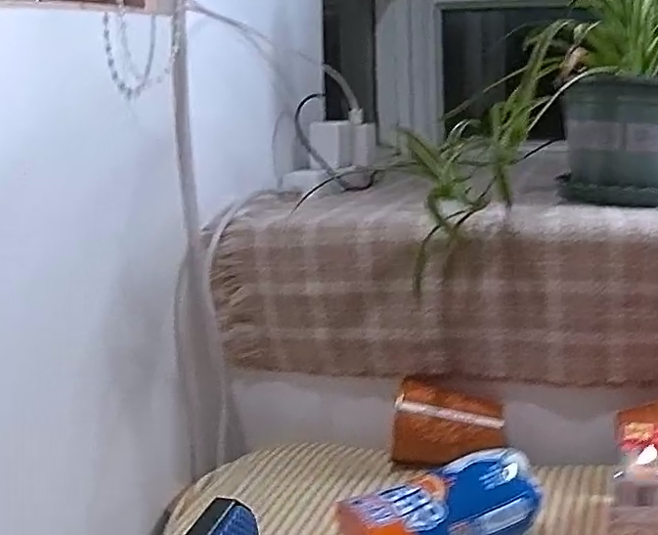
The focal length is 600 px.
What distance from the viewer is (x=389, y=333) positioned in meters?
0.487

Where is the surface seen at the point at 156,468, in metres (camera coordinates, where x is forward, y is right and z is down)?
(0.493, -0.158, 0.167)

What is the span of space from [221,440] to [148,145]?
0.265 m

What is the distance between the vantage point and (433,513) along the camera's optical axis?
0.324 m

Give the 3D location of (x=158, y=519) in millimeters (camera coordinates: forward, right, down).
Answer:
(485, -161, 211)

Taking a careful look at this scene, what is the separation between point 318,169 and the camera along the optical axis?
2.223 feet

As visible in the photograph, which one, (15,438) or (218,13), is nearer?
(15,438)

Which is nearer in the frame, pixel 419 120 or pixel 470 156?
pixel 470 156

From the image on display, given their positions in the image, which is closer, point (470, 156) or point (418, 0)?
point (470, 156)

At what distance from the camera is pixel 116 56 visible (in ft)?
1.449

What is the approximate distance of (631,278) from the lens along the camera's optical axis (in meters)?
0.402

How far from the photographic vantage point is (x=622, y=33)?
0.464 metres

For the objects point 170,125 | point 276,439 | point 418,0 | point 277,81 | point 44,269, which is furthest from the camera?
point 418,0

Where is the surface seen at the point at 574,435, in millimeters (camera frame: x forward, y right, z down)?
(448, 198, 137)

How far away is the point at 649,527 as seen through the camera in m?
0.299

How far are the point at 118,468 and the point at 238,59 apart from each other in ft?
1.299

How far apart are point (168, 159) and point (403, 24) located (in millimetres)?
753

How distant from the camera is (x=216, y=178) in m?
0.571

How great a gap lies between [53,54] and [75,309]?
181 mm

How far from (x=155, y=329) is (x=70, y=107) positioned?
0.653ft

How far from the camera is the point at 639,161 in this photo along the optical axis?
46.7 centimetres

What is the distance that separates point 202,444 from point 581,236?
386mm

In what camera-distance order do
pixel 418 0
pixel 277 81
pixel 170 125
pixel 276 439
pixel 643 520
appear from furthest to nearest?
pixel 418 0, pixel 277 81, pixel 276 439, pixel 170 125, pixel 643 520
